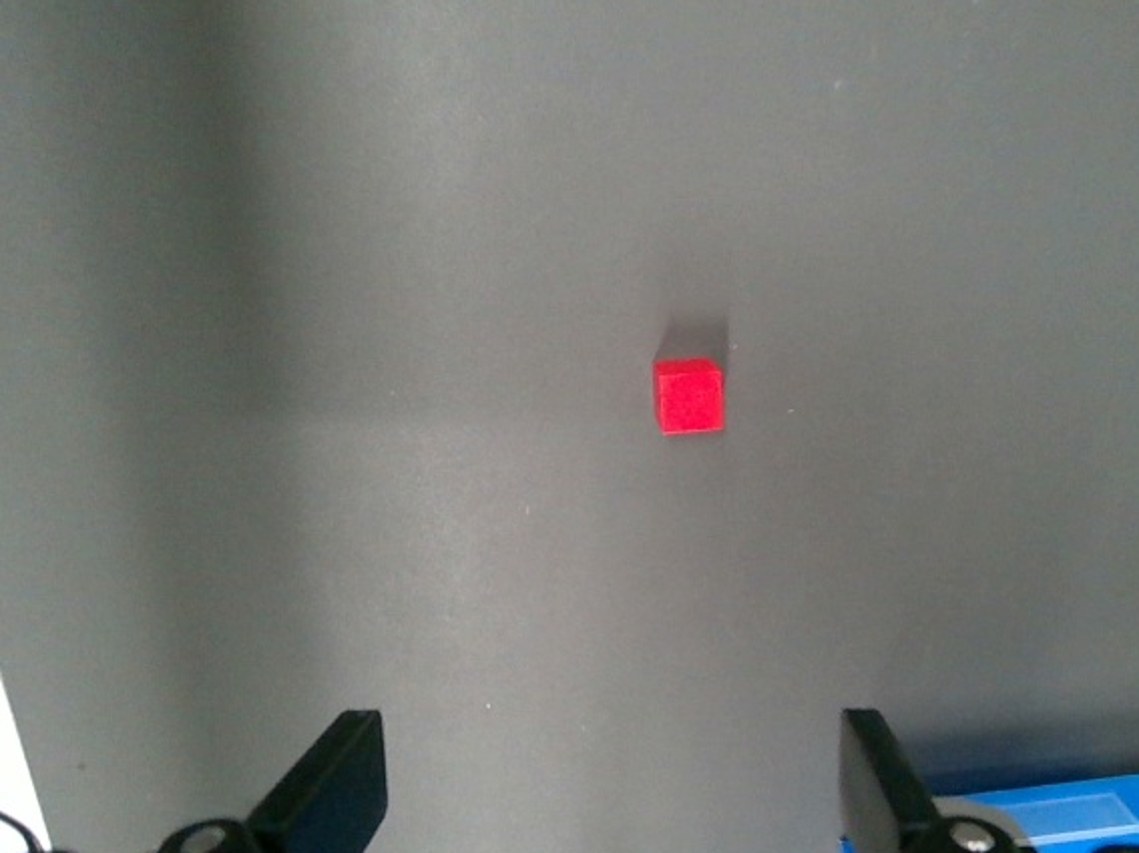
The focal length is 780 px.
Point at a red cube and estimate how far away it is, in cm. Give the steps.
Location: (686, 386)
Edges: (686, 360), (691, 432)
Span in pixels = sqrt((691 - 686)^2 + (432 - 360)^2) = 72 px
True span ≈ 4.1 cm
Depth = focal length * true span / span in pixels = 780 * 4.1 / 72 = 44.4 cm
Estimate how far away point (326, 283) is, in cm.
42.8
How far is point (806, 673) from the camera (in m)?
0.567
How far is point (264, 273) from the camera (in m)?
0.422
